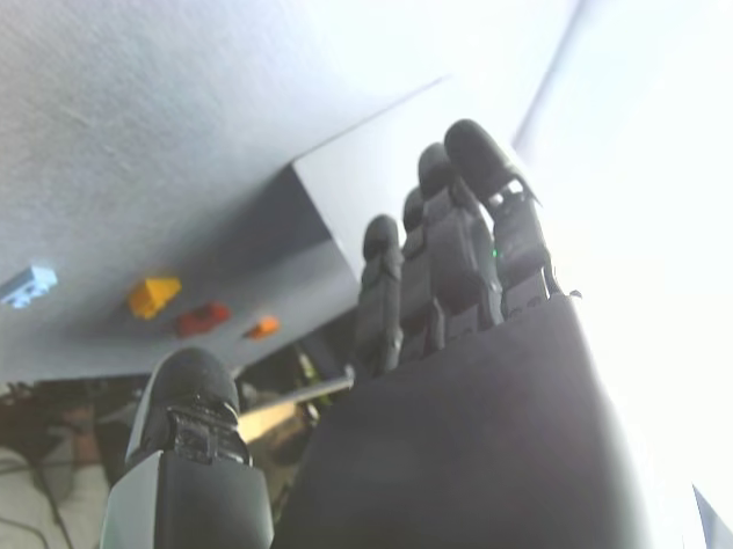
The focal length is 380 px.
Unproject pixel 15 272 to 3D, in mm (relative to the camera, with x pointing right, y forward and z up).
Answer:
(-220, 250, 1)

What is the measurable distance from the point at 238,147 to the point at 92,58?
0.302 feet

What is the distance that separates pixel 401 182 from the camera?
10.66 inches

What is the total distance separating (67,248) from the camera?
0.255m

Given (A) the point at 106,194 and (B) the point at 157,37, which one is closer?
(B) the point at 157,37

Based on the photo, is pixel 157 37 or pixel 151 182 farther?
pixel 151 182

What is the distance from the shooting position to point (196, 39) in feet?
0.579

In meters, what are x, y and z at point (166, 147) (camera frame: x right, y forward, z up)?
(-0.110, 0.222, 0.070)

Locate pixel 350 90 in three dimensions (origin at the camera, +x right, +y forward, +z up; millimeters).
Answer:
(-10, 252, 118)

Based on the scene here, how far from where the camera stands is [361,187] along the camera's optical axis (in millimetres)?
274

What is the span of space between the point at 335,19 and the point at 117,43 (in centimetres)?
10.0

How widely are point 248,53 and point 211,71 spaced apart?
0.065ft

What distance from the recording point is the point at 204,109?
0.211 metres

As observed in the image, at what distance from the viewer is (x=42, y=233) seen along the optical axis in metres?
0.232

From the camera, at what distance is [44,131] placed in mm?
179

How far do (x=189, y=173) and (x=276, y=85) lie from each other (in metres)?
0.078

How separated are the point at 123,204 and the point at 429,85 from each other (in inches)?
8.78

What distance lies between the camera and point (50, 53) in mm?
153

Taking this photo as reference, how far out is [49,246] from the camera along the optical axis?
244 millimetres

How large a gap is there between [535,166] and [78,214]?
0.456 meters

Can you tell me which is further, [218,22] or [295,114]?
[295,114]
